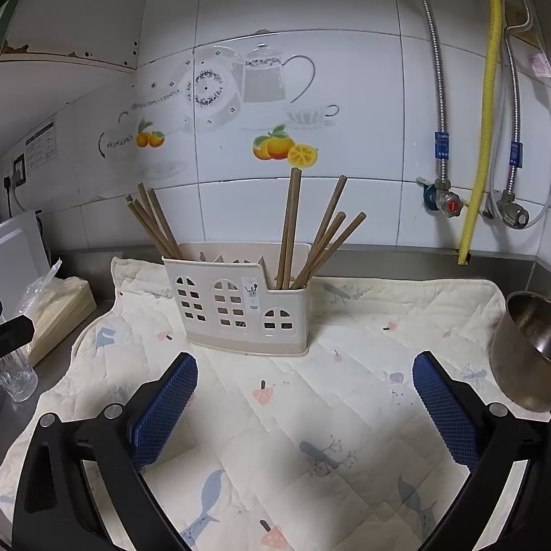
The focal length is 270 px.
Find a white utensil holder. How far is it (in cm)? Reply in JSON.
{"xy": [229, 308], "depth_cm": 34.0}
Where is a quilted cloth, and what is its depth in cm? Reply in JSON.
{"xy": [319, 451], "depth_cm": 23.6}
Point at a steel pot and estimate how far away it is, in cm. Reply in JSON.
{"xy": [521, 356], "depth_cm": 23.3}
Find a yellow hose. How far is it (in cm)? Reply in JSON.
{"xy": [487, 101], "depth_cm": 25.2}
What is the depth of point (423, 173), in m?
0.37
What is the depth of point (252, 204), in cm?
42.3
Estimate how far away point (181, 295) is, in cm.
34.9
